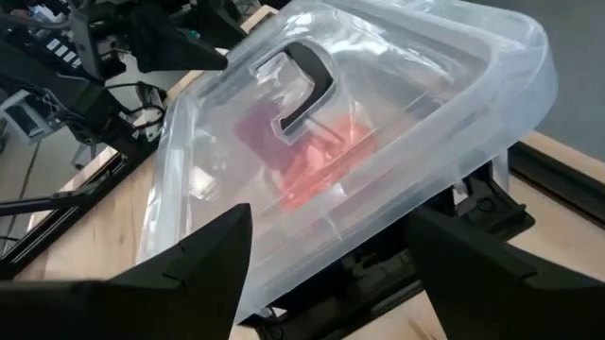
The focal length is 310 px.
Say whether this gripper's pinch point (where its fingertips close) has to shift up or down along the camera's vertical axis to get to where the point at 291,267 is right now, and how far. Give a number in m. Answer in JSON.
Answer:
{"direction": "down", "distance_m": 0.023}

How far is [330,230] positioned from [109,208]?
1.876ft

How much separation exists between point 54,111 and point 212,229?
0.557m

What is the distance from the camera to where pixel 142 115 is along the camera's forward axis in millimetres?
609

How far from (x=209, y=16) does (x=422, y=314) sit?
13.23 inches

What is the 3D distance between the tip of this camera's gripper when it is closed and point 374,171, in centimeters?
3.1

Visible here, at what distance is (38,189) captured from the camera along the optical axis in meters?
2.738

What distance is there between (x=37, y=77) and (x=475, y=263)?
0.609 metres

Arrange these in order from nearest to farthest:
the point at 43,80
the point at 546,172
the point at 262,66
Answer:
the point at 546,172, the point at 262,66, the point at 43,80

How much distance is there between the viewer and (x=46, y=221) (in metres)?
0.627

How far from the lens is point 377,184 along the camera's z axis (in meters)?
0.124

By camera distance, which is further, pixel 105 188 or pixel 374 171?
pixel 105 188

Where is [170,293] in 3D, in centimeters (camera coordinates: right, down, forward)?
(-2.3, 2.2, 5.3)

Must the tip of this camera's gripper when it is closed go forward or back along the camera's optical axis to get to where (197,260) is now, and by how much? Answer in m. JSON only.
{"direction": "back", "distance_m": 0.044}

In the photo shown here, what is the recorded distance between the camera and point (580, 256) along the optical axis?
0.202m

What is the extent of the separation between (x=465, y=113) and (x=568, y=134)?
195mm

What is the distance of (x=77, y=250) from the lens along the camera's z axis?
0.539 m

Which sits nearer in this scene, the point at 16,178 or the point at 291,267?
the point at 291,267

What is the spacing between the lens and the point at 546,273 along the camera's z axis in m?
0.060

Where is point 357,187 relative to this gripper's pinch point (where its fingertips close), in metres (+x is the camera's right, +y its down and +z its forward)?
(0.013, -0.011, 0.017)

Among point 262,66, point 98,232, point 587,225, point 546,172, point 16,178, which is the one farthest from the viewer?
point 16,178

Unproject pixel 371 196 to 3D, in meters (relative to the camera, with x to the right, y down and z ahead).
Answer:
(0.029, 0.011, 0.125)

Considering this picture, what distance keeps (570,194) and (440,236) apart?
8.21 inches

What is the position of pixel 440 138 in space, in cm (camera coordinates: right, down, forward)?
(5.5, -1.2, 12.0)

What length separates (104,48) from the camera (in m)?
0.251

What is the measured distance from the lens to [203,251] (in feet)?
0.227

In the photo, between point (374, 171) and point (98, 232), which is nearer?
point (374, 171)
